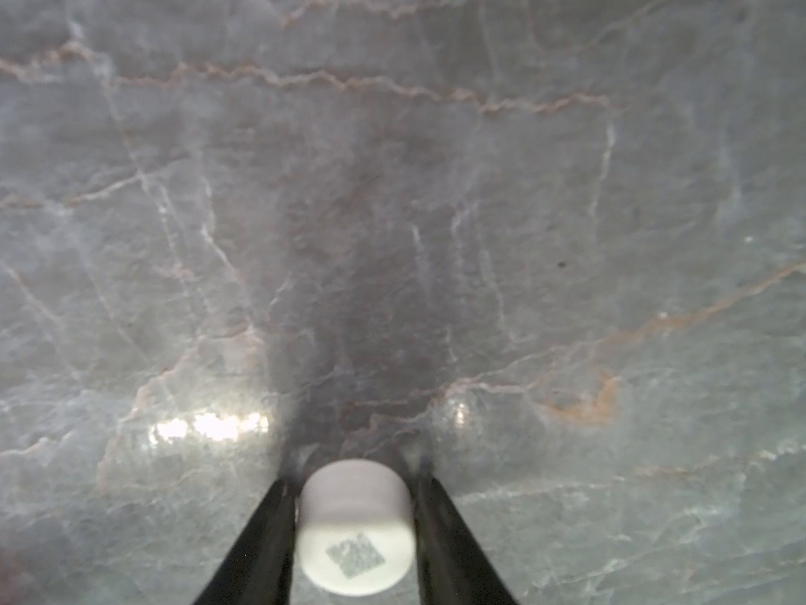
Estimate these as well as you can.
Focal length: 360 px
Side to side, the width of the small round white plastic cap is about 0.027 m.
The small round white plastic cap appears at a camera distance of 0.081 m.
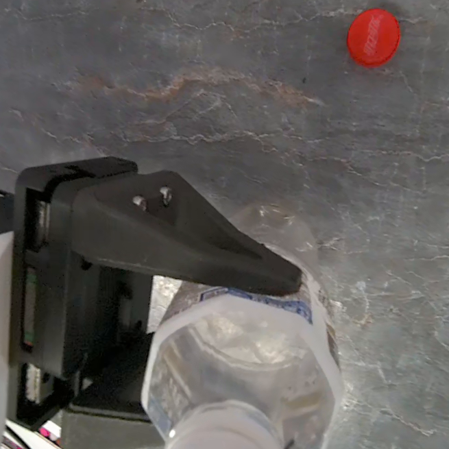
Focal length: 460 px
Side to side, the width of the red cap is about 0.029 m.
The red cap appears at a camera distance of 0.262 m.
